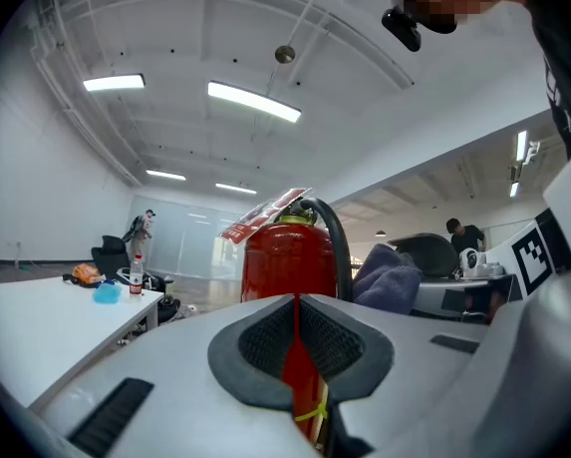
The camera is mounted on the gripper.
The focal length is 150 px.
The depth of point [312, 167] is 388 centimetres.
The depth of point [421, 198] is 439 centimetres.
Point [263, 125] lies at roughly 296 centimetres from the camera.
Taking depth into account, point [421, 198] and point [263, 125] are 592 centimetres apart.
In the real scene, point [277, 179] and point [285, 151] are separated by 152 centimetres, point to point.
